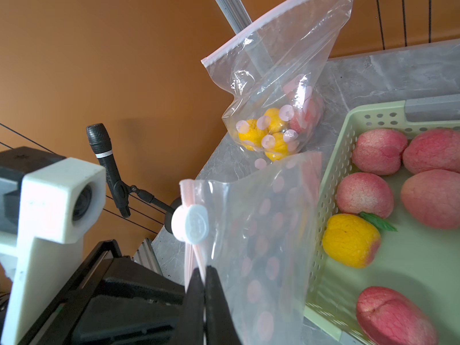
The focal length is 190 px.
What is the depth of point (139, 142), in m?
0.575
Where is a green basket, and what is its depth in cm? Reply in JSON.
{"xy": [332, 167], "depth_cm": 29.1}
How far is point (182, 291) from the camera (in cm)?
12.1
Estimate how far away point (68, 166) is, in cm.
9.4
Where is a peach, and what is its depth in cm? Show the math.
Location: (364, 194)
Edges: (363, 211), (368, 173)
Apparent size = sqrt((368 - 363)^2 + (211 - 173)^2) = 38 px
Actual size: about 5.0 cm
Distance from the camera = focal length * actual size / apparent size = 190 * 5.0 / 38 = 25.0 cm
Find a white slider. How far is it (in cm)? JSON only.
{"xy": [194, 224], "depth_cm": 9.0}
